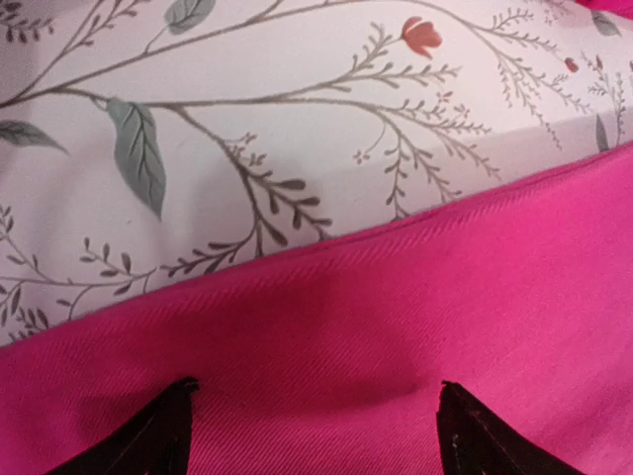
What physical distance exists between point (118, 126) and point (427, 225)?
0.328 feet

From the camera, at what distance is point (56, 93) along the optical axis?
8.2cm

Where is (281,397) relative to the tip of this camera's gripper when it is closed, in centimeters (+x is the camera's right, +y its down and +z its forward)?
(-1.0, -0.1, 0.2)

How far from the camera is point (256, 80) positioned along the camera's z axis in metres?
0.092

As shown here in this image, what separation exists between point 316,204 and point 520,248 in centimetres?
7.6

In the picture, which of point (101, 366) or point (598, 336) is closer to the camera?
point (101, 366)

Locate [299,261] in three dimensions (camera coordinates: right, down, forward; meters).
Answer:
(-0.004, 0.008, 0.095)

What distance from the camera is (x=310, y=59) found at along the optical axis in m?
0.093

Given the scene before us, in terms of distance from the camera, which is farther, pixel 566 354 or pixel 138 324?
pixel 566 354

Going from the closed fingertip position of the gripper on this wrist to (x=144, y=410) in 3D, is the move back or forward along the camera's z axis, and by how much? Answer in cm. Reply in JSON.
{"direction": "back", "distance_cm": 2.1}

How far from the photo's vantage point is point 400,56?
97 mm

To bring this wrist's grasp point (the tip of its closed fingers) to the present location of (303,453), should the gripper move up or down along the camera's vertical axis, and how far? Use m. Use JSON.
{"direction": "down", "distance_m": 0.023}

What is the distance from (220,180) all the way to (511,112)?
105 millimetres

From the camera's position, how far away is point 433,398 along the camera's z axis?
0.104 metres

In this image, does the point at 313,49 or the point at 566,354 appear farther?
the point at 566,354

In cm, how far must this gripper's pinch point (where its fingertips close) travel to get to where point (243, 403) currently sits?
2.2

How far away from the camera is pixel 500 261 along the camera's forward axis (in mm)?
105

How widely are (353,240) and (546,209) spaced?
0.078 m

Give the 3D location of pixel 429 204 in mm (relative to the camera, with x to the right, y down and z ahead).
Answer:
(37, -9, 103)

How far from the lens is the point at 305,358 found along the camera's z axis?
9.6 cm

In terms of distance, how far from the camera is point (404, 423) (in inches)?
4.05

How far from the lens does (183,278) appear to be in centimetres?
9.4

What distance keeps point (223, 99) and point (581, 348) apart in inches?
7.06

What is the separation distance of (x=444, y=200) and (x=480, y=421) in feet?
0.221

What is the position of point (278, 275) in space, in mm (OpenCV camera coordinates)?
(-10, 12, 94)
